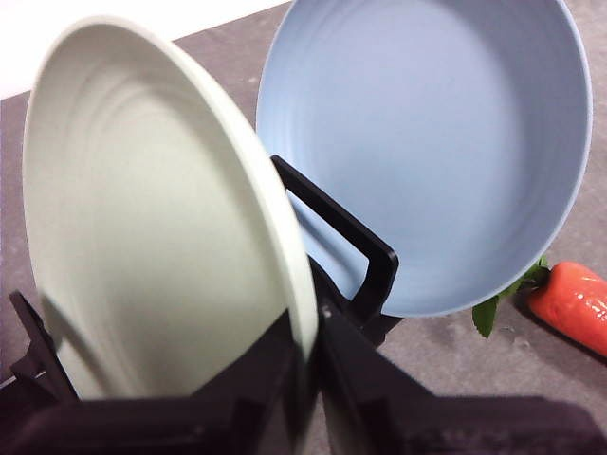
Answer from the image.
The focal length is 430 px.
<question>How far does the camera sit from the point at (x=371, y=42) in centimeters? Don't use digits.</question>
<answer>Twenty-six centimetres</answer>
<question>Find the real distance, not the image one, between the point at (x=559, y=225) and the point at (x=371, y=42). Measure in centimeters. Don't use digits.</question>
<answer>Fifteen centimetres</answer>
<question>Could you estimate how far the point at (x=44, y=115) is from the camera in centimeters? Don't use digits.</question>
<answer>Eighteen centimetres</answer>
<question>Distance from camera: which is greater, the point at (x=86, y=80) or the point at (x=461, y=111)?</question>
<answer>The point at (x=461, y=111)</answer>
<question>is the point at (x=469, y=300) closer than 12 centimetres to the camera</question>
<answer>No</answer>
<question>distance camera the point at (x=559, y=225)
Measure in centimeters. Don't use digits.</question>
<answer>Nineteen centimetres</answer>
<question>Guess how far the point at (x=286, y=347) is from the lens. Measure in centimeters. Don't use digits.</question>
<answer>Ten centimetres</answer>
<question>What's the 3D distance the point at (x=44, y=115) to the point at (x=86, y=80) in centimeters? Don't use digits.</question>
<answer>Four centimetres</answer>
